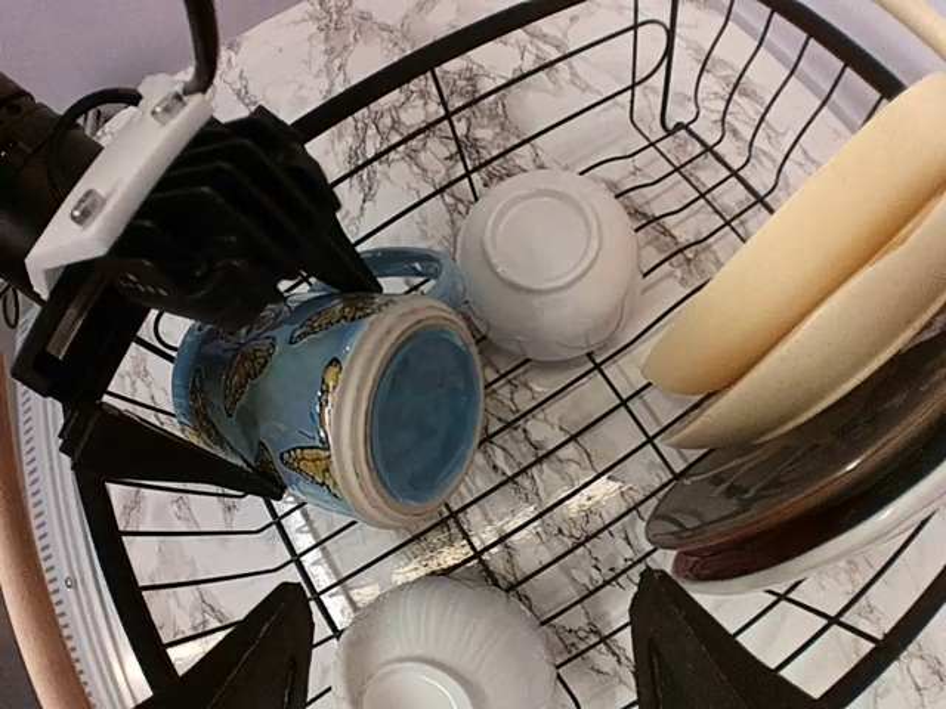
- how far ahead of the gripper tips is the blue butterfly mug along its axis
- 2.6 in
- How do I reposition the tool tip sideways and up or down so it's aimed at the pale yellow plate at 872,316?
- Right: 4.6 in, up: 1.8 in
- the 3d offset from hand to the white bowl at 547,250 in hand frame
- Right: 1.6 in, up: 0.8 in, forward: 7.3 in
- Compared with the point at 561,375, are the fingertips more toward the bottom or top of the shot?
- Bottom
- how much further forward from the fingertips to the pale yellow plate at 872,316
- 1.8 in
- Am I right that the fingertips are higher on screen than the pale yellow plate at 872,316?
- No
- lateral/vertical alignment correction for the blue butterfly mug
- Left: 1.4 in, up: 0.4 in
